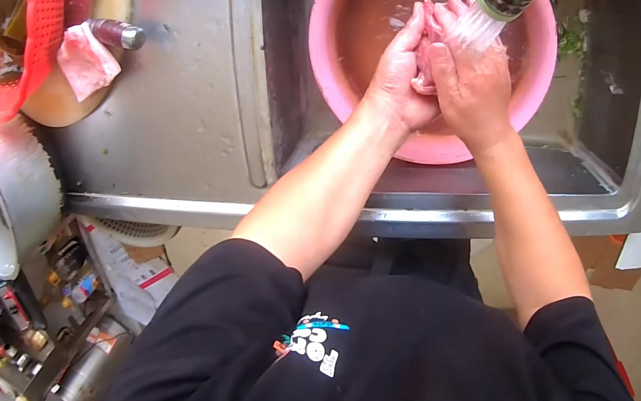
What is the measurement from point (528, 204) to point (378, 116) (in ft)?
0.585

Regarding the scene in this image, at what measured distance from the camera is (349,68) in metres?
0.536

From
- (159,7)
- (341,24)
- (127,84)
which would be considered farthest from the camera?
(341,24)

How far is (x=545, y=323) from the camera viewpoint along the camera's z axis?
301mm

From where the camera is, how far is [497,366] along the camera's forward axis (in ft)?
0.781

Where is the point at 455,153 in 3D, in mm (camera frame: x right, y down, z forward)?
(201, -68, 520)

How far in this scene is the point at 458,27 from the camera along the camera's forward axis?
0.984 feet

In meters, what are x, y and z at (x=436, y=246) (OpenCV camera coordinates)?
(0.202, 0.082, 0.623)

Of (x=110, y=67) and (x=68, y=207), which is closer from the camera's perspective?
(x=110, y=67)

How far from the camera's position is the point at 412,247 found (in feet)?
1.970

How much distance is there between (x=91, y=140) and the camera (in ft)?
1.637

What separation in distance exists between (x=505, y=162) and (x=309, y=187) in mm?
199

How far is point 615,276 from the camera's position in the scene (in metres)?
1.160

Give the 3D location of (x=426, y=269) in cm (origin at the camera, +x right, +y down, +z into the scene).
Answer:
(16.6, 11.1, 55.8)

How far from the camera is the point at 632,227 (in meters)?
0.419

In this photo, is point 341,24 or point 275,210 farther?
point 341,24

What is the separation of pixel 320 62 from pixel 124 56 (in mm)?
277

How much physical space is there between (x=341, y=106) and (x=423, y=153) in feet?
0.468

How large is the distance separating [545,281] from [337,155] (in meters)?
0.254

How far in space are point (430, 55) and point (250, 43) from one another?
205 millimetres

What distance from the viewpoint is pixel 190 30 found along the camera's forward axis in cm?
39.8

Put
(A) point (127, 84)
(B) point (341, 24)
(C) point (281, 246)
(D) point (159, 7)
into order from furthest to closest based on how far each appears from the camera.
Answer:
(B) point (341, 24)
(A) point (127, 84)
(D) point (159, 7)
(C) point (281, 246)

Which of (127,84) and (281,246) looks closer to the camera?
(281,246)
